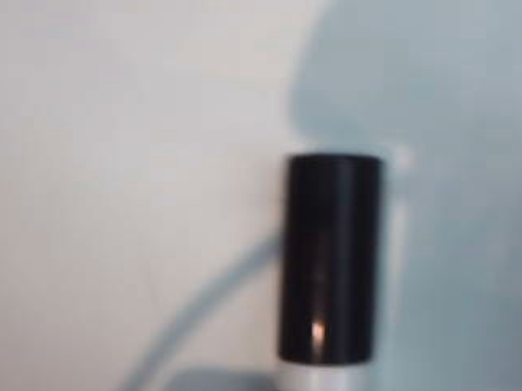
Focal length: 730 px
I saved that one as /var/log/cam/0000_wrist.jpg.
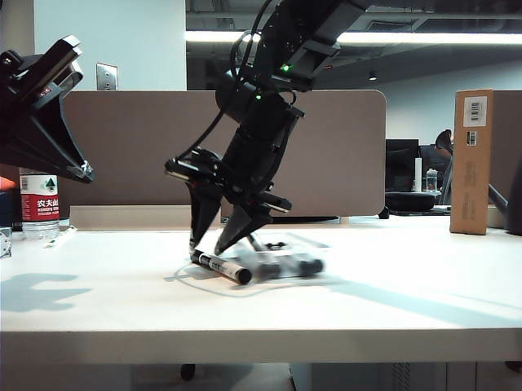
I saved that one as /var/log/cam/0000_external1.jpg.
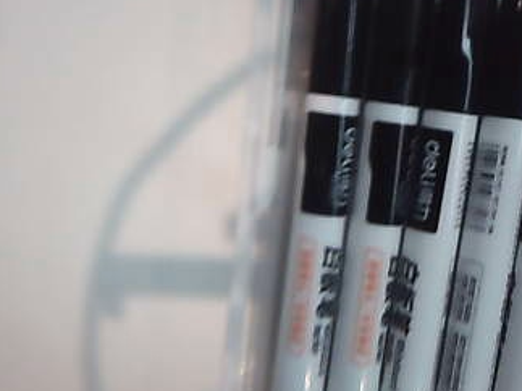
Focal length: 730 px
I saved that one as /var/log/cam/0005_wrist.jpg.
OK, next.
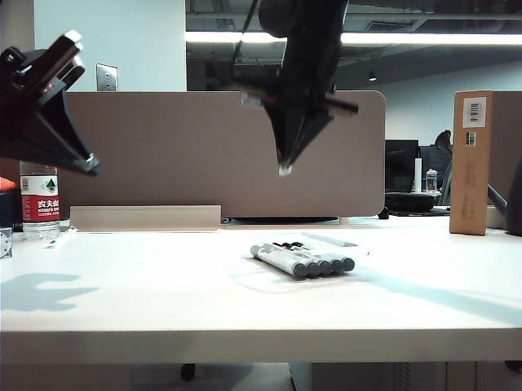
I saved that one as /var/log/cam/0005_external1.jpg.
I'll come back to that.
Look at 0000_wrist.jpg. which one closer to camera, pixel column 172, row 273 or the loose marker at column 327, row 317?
the loose marker at column 327, row 317
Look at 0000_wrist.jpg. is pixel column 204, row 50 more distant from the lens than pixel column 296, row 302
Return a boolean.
true
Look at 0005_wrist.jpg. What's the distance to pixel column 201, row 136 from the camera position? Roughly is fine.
0.22 m
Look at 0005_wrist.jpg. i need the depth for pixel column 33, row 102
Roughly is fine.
0.23 m
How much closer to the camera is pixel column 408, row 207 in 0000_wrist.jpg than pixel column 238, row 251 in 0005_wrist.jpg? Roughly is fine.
0.10 m
